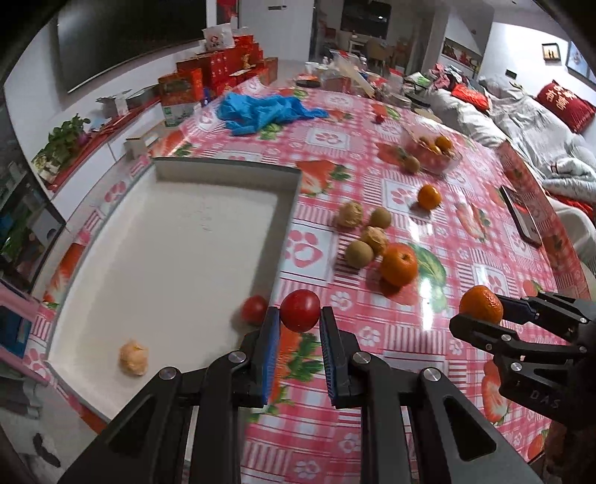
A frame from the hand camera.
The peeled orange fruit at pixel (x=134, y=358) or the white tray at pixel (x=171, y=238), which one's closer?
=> peeled orange fruit
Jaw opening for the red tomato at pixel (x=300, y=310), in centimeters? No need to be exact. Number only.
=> 2
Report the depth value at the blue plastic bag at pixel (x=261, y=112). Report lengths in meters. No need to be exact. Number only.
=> 0.35
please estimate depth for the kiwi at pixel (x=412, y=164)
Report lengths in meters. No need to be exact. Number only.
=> 0.31
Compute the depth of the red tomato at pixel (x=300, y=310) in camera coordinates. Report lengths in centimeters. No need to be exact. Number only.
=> 11
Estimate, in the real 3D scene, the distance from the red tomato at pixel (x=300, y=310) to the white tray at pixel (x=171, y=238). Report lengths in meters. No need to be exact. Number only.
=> 0.18
